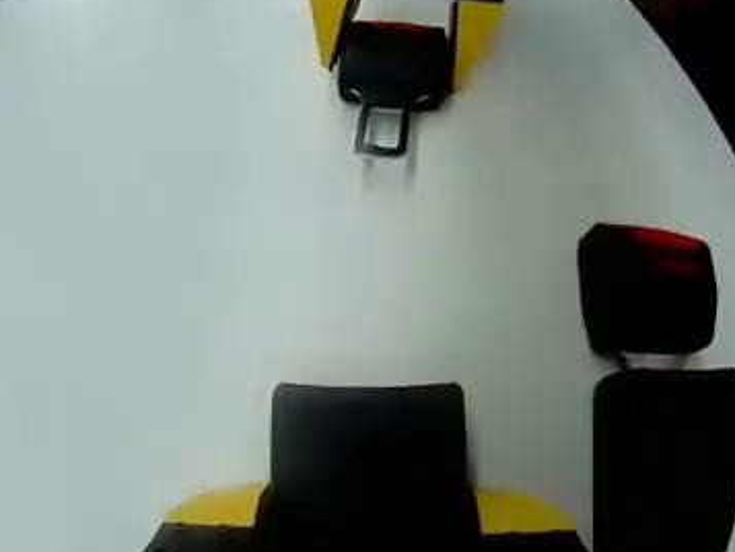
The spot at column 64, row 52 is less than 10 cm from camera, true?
Nope
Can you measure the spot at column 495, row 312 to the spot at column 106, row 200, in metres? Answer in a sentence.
distance from the spot at column 495, row 312 to the spot at column 106, row 200 is roughly 0.175 m
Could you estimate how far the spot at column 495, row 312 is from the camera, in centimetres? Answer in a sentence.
The spot at column 495, row 312 has a depth from the camera of 15.3 cm.
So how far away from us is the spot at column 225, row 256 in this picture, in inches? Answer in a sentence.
The spot at column 225, row 256 appears at a camera distance of 6.4 in.
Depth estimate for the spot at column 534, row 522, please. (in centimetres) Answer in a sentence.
Along the camera's viewing axis, the spot at column 534, row 522 is 8.1 cm out.
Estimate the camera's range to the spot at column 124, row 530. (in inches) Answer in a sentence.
The depth of the spot at column 124, row 530 is 4.5 in.
